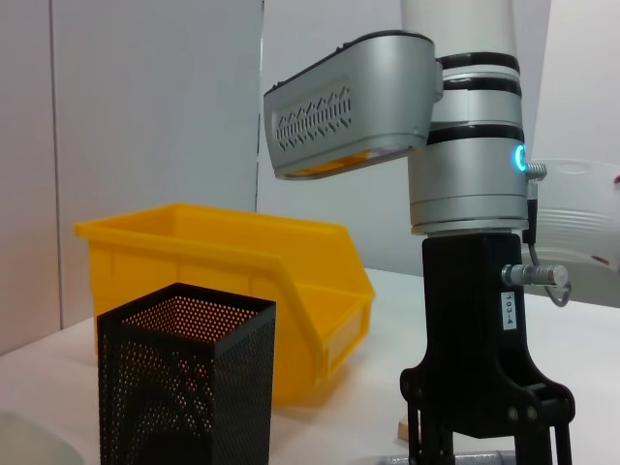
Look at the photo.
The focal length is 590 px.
Which is the far one, point <277, 357> or the pen holder @ <183, 387>?
Looks like point <277, 357>.
How far is the pen holder @ <183, 387> located from point <277, 357>?
14.2 cm or so.
Along the viewing direction, how far away is point <316, 226>?
The depth is 53.5 cm.
